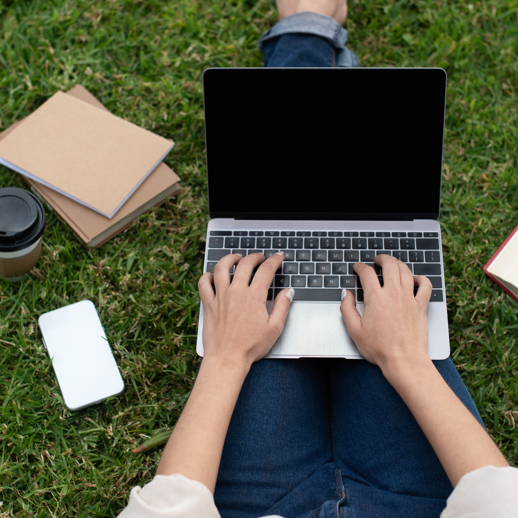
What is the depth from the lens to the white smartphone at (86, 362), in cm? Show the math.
Edge pixels: (66, 305), (98, 402)
Physical size across the line of sight ≈ 31.1 cm
Size in the image = √((98 − 66)² + (402 − 305)²) = 102 px
Focal length ≈ 680 px
Depth = focal length × physical size / size in the image = 680 × 31.1 / 102 = 207.3 cm
